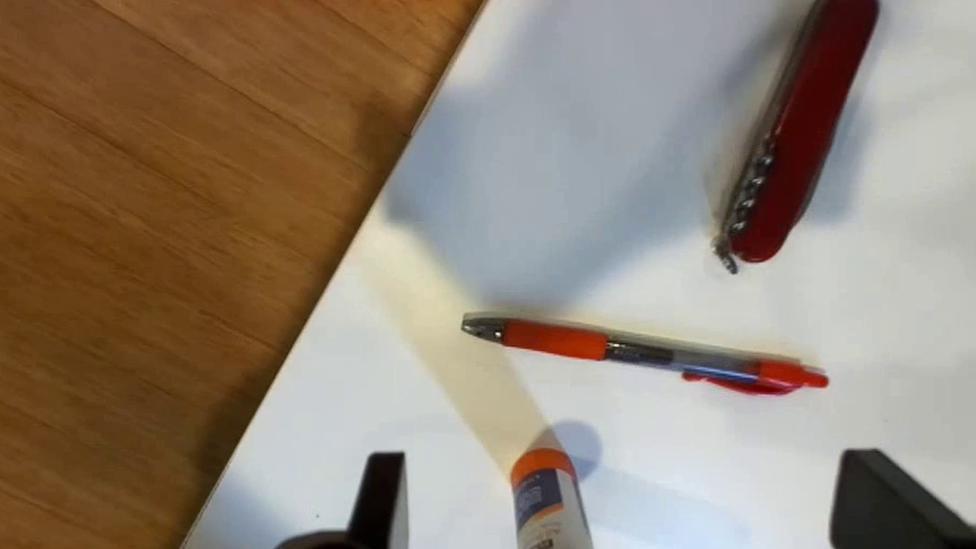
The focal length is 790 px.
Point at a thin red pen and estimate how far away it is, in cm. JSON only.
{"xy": [643, 355], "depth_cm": 30.4}
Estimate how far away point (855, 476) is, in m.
0.152
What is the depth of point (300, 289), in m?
1.109
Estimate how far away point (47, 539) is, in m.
1.256
